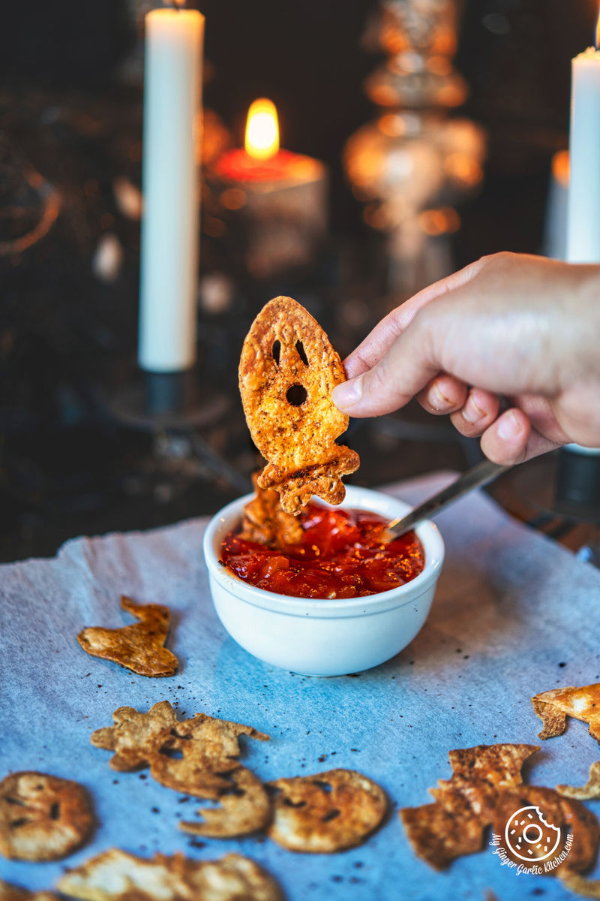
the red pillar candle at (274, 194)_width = 6 cm.
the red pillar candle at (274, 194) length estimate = 10 cm.
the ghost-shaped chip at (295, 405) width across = 4 cm.
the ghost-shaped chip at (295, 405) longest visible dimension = 9 cm.
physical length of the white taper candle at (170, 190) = 18 cm.
